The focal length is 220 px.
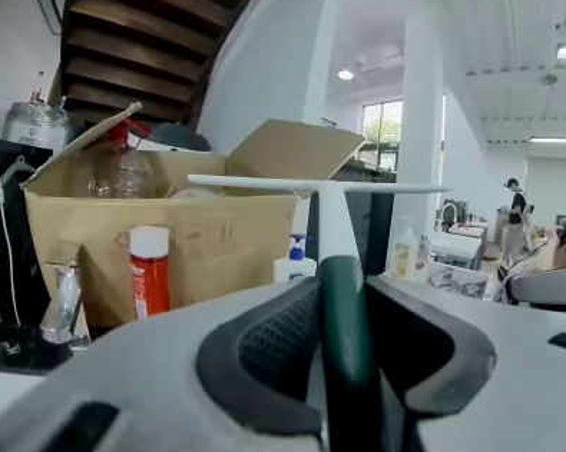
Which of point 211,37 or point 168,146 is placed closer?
point 168,146

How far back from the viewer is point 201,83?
5.550 feet

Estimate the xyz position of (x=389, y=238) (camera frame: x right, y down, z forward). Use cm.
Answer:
(75.4, 11.5, 146.1)

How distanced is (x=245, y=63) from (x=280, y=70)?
57.8 centimetres

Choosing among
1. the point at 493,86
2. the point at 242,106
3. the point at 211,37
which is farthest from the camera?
the point at 493,86

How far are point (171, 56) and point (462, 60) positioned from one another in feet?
10.260

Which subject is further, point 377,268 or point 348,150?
point 377,268

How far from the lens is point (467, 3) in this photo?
730mm

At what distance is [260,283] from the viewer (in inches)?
20.88

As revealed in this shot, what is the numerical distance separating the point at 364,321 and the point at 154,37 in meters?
2.085

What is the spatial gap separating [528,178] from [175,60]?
268.73 inches

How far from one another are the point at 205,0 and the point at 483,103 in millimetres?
4021

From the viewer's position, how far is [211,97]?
6.113 ft

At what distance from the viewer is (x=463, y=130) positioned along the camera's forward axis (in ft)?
11.461

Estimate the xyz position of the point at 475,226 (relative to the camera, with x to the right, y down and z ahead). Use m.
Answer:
(2.878, 0.175, 2.530)

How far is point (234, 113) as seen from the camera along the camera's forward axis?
1.317m

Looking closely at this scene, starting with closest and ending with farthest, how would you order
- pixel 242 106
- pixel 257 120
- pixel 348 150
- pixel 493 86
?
pixel 348 150
pixel 257 120
pixel 242 106
pixel 493 86

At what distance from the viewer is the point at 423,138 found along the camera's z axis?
42.36 inches

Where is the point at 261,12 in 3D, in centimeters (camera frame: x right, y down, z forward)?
(-26.7, -154.4, 114.3)

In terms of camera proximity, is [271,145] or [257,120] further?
[257,120]

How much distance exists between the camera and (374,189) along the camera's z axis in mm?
162

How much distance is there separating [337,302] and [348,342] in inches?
0.76

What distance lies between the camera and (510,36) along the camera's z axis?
0.778m
